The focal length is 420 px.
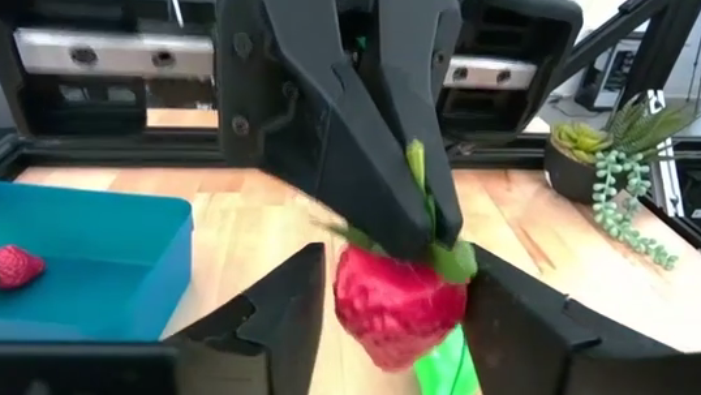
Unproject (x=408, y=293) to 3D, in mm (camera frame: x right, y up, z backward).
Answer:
(12, -20, -89)

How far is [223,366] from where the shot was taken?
0.04 m

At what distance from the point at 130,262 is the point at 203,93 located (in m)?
0.27

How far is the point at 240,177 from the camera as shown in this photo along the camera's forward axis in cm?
48.4

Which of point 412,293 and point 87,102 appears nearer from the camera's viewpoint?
point 412,293

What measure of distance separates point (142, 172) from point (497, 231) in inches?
15.58

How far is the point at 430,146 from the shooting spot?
94 millimetres

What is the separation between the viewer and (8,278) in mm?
313

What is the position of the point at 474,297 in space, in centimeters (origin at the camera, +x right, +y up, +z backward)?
(2.7, -2.2, -9.1)

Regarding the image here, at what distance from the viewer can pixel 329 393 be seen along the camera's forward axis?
0.27 m

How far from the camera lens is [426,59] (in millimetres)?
112

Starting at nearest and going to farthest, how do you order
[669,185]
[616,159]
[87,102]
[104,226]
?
[87,102]
[104,226]
[616,159]
[669,185]

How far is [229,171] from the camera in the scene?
497mm

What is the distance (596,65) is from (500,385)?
11.773ft

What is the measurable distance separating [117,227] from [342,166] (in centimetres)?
30.7

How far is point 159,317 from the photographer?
0.29 meters

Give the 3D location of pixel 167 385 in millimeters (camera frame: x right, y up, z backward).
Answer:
(-16, -16, -36)

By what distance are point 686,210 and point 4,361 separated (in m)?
0.75

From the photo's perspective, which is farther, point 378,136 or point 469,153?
point 469,153

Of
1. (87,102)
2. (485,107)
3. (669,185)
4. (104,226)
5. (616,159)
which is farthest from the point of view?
(669,185)

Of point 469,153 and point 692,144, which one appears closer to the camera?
point 469,153

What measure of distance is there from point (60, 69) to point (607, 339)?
144 mm

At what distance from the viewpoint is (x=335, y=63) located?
0.10 m
